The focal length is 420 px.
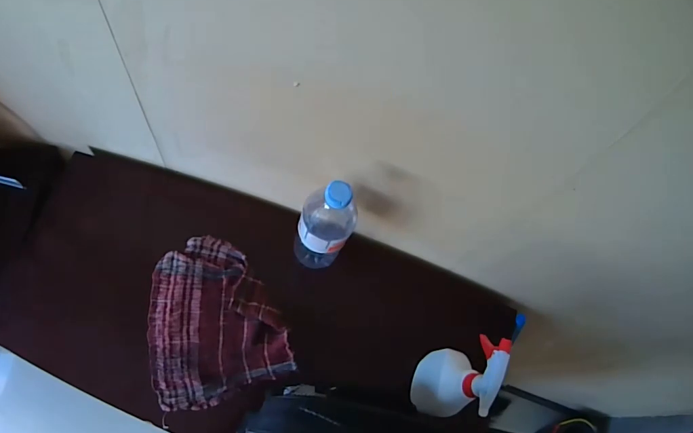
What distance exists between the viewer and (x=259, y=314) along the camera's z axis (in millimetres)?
601

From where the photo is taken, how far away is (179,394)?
1.787 feet

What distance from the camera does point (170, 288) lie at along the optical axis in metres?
0.607

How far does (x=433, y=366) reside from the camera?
57.8cm

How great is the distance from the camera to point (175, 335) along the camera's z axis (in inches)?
22.82

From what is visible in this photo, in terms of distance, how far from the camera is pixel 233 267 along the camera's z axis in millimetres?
637

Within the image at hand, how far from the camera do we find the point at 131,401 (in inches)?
20.46

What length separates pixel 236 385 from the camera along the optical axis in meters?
0.572
